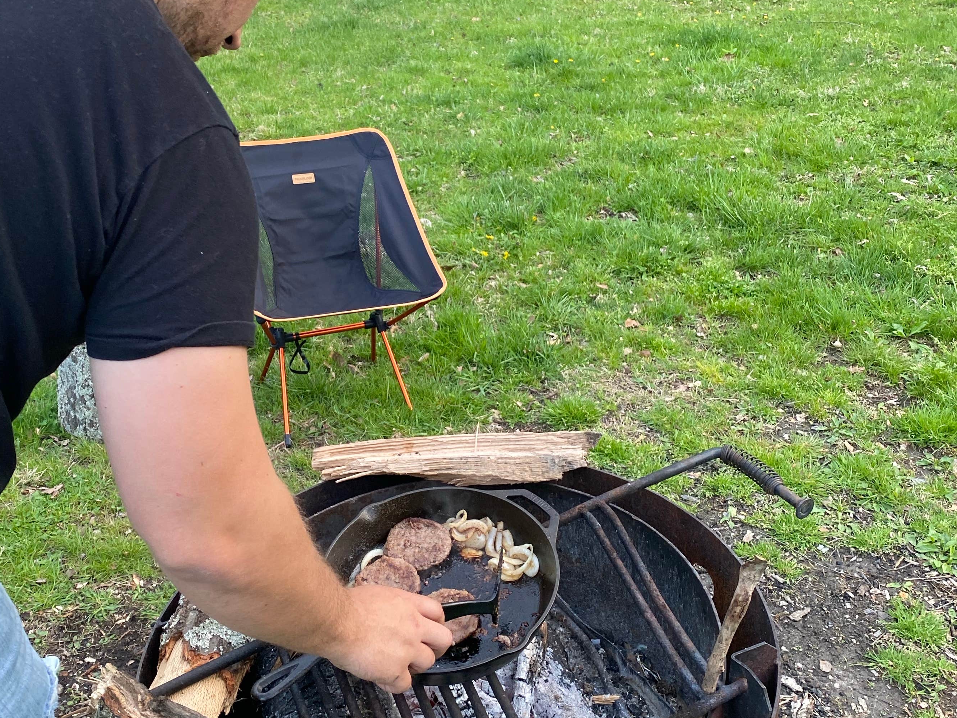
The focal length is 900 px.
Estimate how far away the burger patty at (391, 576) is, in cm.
204.3
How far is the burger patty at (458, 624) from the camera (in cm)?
189.6
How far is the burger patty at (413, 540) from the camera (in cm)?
217.4
